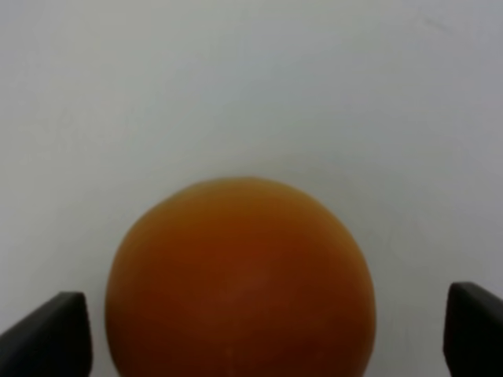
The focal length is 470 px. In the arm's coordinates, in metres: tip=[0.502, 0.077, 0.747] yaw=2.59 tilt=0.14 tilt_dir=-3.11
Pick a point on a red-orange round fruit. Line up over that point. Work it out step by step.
Red-orange round fruit: at (240, 275)
Where the gripper would land: (269, 314)
Offset right in the image ≈ -0.008 m
Offset up in the image ≈ 0.015 m
Image right, in the arm's axes = (cos(yaw), sin(yaw)) = (cos(2.59), sin(2.59)) = (-0.852, 0.524)
Image up, in the arm's axes = (-sin(yaw), cos(yaw)) = (-0.524, -0.852)
Move = offset right × image right + offset up × image up = -0.008 × (-0.852, 0.524) + 0.015 × (-0.524, -0.852) = (-0.001, -0.017) m
Target = tip + move = (0.502, 0.077) + (-0.001, -0.017) = (0.501, 0.060) m
Distance to move = √((-0.001)² + (-0.017)²) = 0.017 m
Lined up before the move (within 0.02 m)? 0.017 < 0.02, so yes
